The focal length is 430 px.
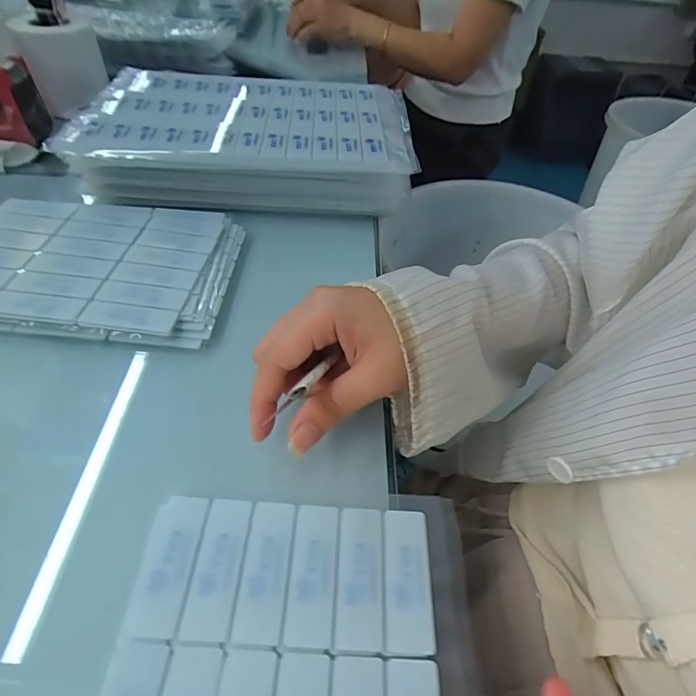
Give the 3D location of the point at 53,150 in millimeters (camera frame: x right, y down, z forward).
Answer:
(-239, -160, 347)

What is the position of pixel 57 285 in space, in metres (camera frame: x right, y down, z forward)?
(-0.205, -0.044, 0.300)

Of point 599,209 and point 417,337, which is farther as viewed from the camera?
point 599,209

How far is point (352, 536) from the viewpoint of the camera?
212mm

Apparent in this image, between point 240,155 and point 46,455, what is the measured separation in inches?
44.28

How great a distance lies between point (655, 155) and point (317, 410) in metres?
0.242

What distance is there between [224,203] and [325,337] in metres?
0.226

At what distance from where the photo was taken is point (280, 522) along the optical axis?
0.700 feet

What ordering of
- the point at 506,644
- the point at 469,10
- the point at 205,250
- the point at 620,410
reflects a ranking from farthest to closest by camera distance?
1. the point at 469,10
2. the point at 205,250
3. the point at 506,644
4. the point at 620,410

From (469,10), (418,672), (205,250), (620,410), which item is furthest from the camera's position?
(469,10)

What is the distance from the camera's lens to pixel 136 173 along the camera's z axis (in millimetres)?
368

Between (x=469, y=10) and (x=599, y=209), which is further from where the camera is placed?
(x=469, y=10)

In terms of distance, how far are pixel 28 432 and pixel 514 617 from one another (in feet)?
4.085

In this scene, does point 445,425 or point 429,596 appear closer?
point 429,596

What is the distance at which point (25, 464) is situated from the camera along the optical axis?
3.630 ft

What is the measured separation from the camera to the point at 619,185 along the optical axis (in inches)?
10.27

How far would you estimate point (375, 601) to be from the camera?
0.631 ft

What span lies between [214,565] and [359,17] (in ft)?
3.025

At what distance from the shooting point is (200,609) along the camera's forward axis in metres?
0.185

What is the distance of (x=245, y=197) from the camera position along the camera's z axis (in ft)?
1.246

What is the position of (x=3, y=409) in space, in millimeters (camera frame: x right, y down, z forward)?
(-866, 155, 1075)

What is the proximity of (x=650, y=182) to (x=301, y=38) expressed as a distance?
0.770 meters

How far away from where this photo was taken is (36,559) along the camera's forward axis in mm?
1085
